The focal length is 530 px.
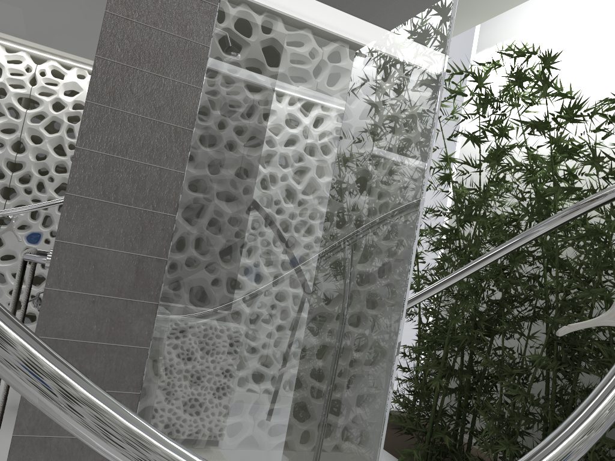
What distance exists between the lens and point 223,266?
1.67 meters

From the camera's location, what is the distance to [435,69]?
2004 mm

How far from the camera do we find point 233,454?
1.69 meters

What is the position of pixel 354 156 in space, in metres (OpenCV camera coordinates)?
(0.16, -0.26, 1.86)

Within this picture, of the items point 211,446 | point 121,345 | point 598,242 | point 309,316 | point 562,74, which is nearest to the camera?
point 121,345

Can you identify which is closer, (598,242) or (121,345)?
(121,345)

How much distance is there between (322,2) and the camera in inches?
71.1

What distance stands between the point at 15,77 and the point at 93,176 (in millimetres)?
4924

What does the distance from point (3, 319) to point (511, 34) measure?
6471 mm

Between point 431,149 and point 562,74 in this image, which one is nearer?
point 431,149

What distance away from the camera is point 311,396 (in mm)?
1800

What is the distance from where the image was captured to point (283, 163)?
1.75 m

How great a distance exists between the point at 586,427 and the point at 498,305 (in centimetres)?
364

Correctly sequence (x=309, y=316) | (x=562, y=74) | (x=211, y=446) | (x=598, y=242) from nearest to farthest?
(x=211, y=446), (x=309, y=316), (x=598, y=242), (x=562, y=74)

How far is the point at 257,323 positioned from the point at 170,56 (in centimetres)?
87

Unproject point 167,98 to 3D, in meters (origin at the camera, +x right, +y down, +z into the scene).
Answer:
(-0.42, -0.39, 1.59)

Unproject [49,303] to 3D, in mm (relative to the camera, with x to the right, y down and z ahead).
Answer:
(-709, 201, 1464)

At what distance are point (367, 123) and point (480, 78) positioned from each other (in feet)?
9.94

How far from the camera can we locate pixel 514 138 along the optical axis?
568cm

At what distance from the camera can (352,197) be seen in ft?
6.10

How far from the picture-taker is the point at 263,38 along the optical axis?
67.7 inches

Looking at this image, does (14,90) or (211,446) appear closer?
(211,446)

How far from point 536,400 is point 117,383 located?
3.44 m
